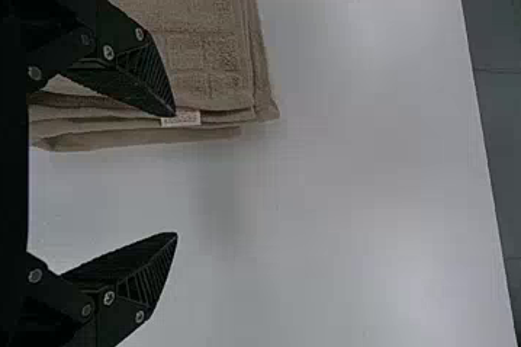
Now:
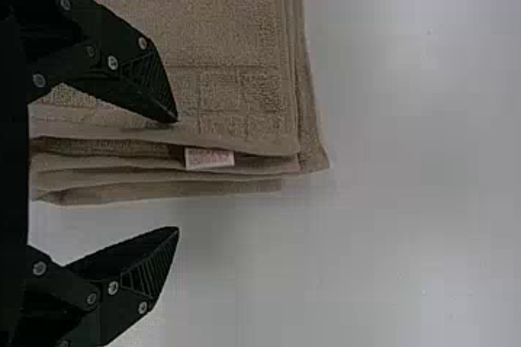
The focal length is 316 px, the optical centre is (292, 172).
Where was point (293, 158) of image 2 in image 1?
[250, 110]
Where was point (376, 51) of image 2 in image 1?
[320, 19]
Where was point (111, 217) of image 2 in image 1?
[97, 161]
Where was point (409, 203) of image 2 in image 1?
[347, 146]
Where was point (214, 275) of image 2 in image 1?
[188, 206]
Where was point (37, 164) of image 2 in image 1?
[31, 115]
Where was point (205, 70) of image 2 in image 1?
[171, 35]
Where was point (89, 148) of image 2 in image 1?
[75, 102]
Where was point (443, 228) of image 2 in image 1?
[374, 165]
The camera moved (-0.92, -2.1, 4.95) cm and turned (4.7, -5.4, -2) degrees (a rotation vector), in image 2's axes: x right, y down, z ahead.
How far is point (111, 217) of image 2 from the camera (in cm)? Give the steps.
Match in image 1: (97, 161)
Lens distortion: small
Without the rotation = (97, 161) rotated by (-4.7, 5.4, 2) degrees = (136, 181)
Disparity in y = 181 - 217 = -36 px
Pixels from centre = 181 - 172 = 9 px
Depth = (focal length × move down - pixels from centre × move ahead) / disparity = (316 × (-2.1) - 9 × 4.95) / (-36) = (-663.6 - 44.55) / (-36) = -708.15 / (-36) = 19.7 cm
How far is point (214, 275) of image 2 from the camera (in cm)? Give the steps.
Match in image 1: (188, 206)
Lens distortion: small
Without the rotation = (188, 206) rotated by (-4.7, 5.4, 2) degrees = (218, 228)
Disparity in y = 228 - 275 = -47 px
Pixels from centre = 228 - 172 = 56 px
Depth = (focal length × move down - pixels from centre × move ahead) / disparity = (316 × (-2.1) - 56 × 4.95) / (-47) = (-663.6 - 277.2) / (-47) = -940.8 / (-47) = 20.0 cm
